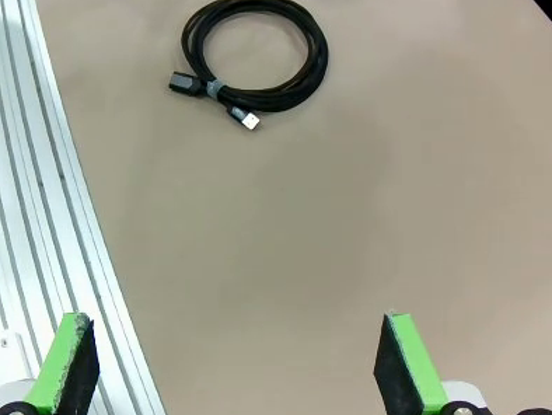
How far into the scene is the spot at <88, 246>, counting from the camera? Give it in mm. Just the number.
573
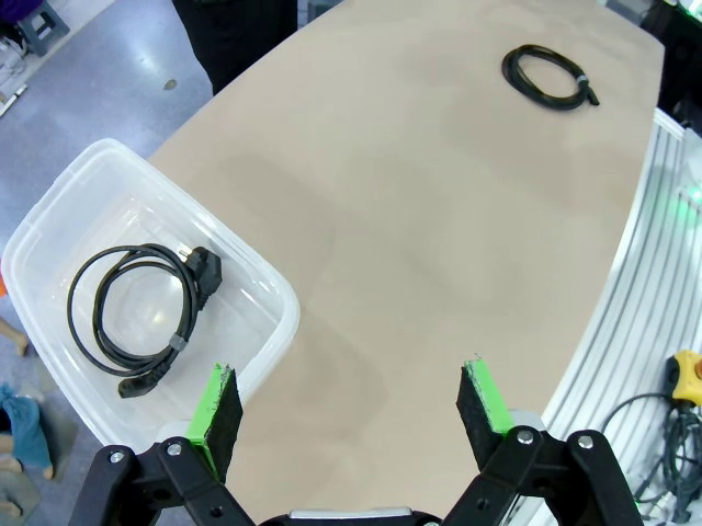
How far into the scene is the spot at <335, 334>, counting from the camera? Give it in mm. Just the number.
409
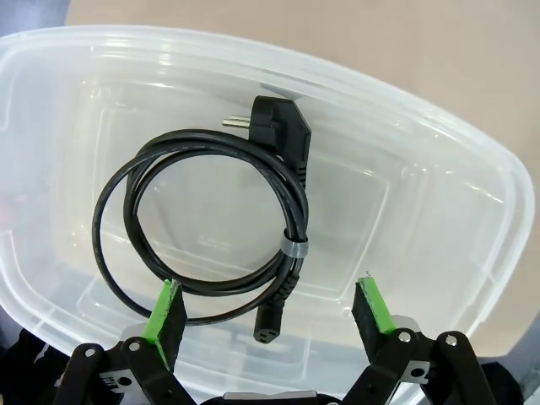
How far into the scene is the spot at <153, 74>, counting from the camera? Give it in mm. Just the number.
209
